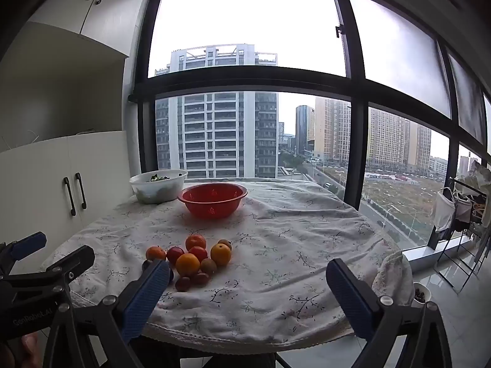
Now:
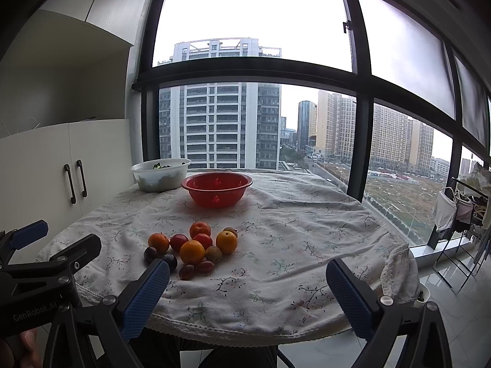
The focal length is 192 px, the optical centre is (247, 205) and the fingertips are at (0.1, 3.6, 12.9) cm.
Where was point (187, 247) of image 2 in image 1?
[183, 260]
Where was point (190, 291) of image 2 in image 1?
[186, 302]
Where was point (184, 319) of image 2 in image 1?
[180, 329]
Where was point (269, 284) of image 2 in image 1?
[262, 295]
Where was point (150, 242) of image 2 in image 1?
[148, 255]
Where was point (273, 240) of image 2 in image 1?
[267, 251]
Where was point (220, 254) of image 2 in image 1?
[214, 266]
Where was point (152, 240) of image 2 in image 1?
[149, 253]
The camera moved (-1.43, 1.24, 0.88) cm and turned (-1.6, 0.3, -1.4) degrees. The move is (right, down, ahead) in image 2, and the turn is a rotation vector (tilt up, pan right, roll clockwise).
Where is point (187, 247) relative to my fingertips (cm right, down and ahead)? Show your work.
In image 1: (183, 260)
Lens distortion: small
Without the rotation = (183, 260) rotated by (1.6, -0.3, 1.4) degrees = (181, 253)
Shift in x = 181 - 187 = -6 px, too small to triangulate
Estimated depth ≈ 26.7 cm
Right of the camera ≈ -8.8 cm
Down from the camera ≈ 6.2 cm
Offset = (right, down, depth) - fingertips = (-8.8, 6.2, 26.7) - (0.1, 3.6, 12.9) = (-8.9, 2.6, 13.8) cm
Between the fingers? no
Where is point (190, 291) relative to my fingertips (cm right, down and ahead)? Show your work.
In image 1: (186, 302)
Lens distortion: too large to triangulate
Estimated depth ≈ 21.4 cm
Right of the camera ≈ -7.0 cm
Down from the camera ≈ 10.7 cm
Offset = (right, down, depth) - fingertips = (-7.0, 10.7, 21.4) - (0.1, 3.6, 12.9) = (-7.1, 7.1, 8.5) cm
Between the fingers? no
